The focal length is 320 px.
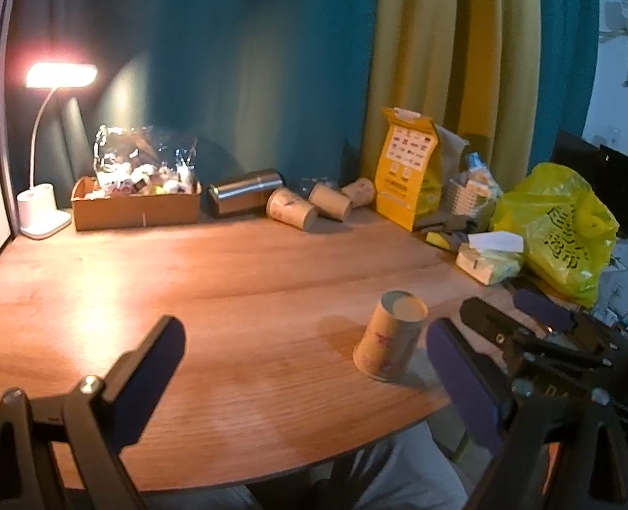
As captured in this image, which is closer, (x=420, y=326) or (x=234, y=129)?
(x=420, y=326)

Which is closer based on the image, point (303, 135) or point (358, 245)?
point (358, 245)

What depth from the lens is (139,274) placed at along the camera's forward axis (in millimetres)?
412

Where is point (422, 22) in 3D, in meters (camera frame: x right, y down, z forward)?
(0.283, -0.584, 0.602)

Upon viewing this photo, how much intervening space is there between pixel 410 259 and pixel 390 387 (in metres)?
0.316

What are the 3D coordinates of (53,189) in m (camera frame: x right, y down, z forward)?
(-0.539, -0.128, 0.476)

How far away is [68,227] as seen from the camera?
480 millimetres

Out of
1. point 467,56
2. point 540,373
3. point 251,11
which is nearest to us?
point 540,373

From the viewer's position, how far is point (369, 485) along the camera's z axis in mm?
359

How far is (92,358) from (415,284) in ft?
1.572

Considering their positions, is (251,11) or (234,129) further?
(234,129)

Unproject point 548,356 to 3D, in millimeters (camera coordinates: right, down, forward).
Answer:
(113, 50, 115)

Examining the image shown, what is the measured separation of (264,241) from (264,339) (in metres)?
0.248

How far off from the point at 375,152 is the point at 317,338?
1.886 feet

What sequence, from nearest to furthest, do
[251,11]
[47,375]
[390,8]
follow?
[47,375]
[251,11]
[390,8]

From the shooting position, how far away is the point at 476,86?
707 mm

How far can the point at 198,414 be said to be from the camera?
0.250 metres

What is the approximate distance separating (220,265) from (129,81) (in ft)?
1.338

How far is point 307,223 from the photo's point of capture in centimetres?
61.6

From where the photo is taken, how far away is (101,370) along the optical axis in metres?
0.256

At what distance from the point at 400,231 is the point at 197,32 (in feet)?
2.002

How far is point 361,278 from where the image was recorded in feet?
1.665

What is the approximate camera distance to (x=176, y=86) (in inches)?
20.52
